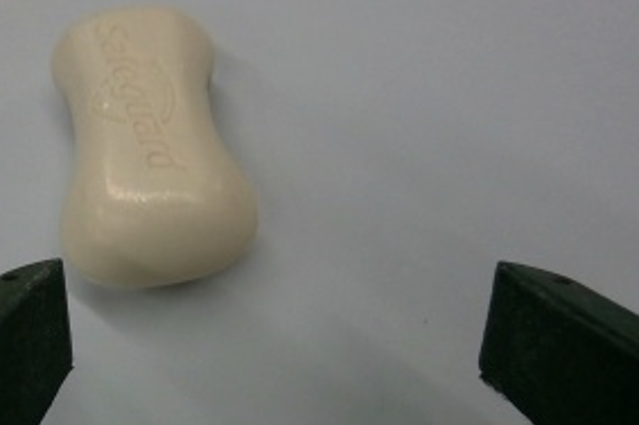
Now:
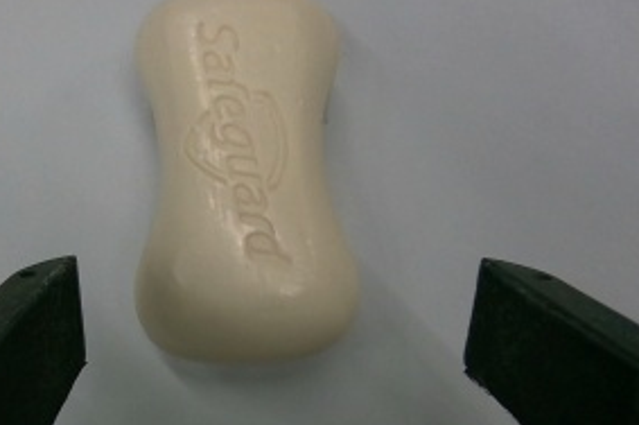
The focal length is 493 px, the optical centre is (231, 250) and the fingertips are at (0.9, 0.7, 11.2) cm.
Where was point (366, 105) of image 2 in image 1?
[249, 97]
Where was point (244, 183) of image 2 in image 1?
[141, 121]
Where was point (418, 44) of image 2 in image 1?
[283, 53]
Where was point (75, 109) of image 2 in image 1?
[3, 128]
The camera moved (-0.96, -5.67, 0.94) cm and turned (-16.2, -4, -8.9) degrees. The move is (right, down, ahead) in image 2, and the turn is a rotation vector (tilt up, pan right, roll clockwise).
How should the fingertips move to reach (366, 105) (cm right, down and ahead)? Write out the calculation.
Match in image 1: (249, 97)
Lens distortion: small
Without the rotation = (249, 97) rotated by (16.2, 4, 8.9) degrees = (328, -68)
Shift in y = -68 - 105 = -173 px
Pixels from centre = -68 - 250 = -318 px
Depth = (focal length * move down - pixels from centre * move ahead) / shift = (493 * (-5.67) - (-318) * 0.94) / (-173) = (-2795.31 - (-298.92)) / (-173) = -2496.39 / (-173) = 14.4 cm
Right of the camera = (x - centre x) * depth / focal length = (366 - 231) * 14.4 / 493 = 3.9 cm
Down from the camera = (y - centre y) * depth / focal length = (105 - 250) * 14.4 / 493 = -4.2 cm
From the fingertips = (right, down, depth) - fingertips = (3.9, -4.2, 14.4) - (0.9, 0.7, 11.2) = (3.0, -4.9, 3.2) cm
Between the fingers? no
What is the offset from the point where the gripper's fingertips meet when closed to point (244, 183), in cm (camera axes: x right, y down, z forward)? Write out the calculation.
Match in image 1: (141, 121)
Lens distortion: small
Without the rotation = (141, 121) rotated by (16.2, 4, 8.9) degrees = (202, -54)
Shift in y = -54 - 183 = -237 px
Pixels from centre = -54 - 250 = -304 px
Depth = (focal length * move down - pixels from centre * move ahead) / shift = (493 * (-5.67) - (-304) * 0.94) / (-237) = (-2795.31 - (-285.76)) / (-237) = -2509.55 / (-237) = 10.6 cm
Right of the camera = (x - centre x) * depth / focal length = (244 - 231) * 10.6 / 493 = 0.3 cm
Down from the camera = (y - centre y) * depth / focal length = (183 - 250) * 10.6 / 493 = -1.4 cm
From the fingertips = (right, down, depth) - fingertips = (0.3, -1.4, 10.6) - (0.9, 0.7, 11.2) = (-0.6, -2.1, -0.6) cm
Between the fingers? no
